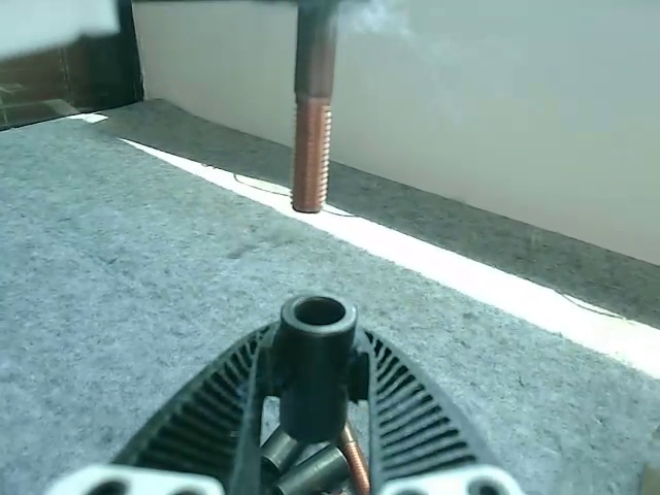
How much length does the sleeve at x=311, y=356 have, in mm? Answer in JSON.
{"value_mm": 39}
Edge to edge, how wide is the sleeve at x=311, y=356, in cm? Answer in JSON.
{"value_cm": 1.9}
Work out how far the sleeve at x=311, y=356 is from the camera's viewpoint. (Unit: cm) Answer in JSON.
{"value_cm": 11.0}
